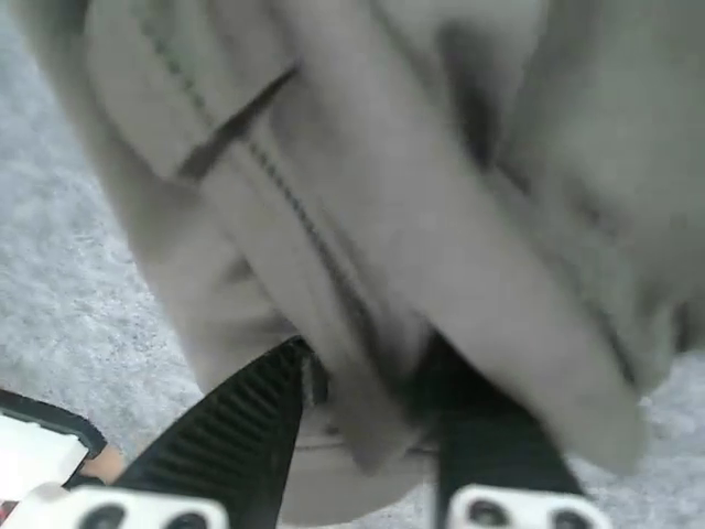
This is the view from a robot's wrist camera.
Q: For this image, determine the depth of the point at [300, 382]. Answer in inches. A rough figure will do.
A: 5 inches
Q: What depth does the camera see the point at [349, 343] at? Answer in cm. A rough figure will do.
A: 12 centimetres
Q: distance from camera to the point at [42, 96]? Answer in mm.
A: 116 millimetres
